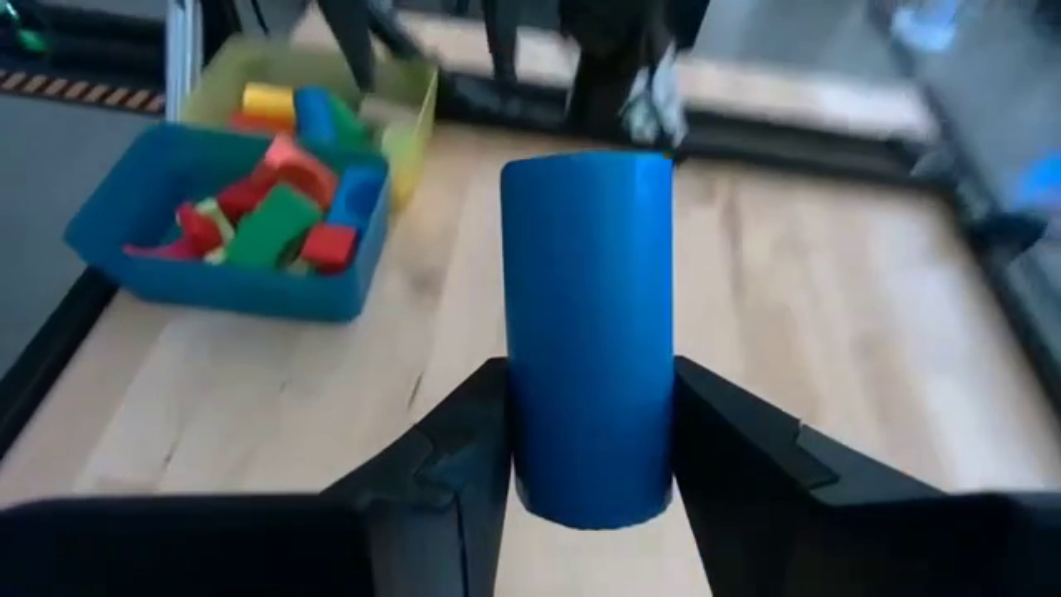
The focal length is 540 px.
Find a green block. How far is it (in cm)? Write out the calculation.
Location: (285, 216)
Edges: (243, 264), (302, 195)
Span in pixels = sqrt((302 - 243)**2 + (264 - 195)**2) = 91 px
Actual span ~ 6.0 cm
Depth = focal length * actual span / span in pixels = 540 * 6.0 / 91 = 35.6 cm
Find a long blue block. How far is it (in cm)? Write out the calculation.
Location: (584, 199)
Edges: (586, 153), (589, 528)
Span in pixels = sqrt((589 - 586)**2 + (528 - 153)**2) = 375 px
Actual span ~ 5.9 cm
Depth = focal length * actual span / span in pixels = 540 * 5.9 / 375 = 8.5 cm
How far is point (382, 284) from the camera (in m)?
0.42
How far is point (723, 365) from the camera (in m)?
0.41
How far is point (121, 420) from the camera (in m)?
0.34
